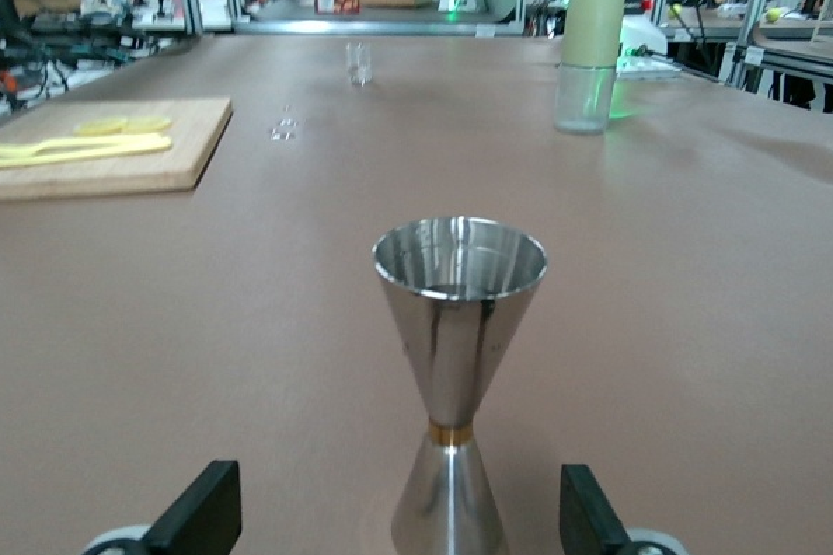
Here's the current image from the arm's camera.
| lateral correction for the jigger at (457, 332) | 0.016 metres to the right. |
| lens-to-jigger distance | 0.148 metres. |
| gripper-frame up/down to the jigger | 0.046 metres up. |
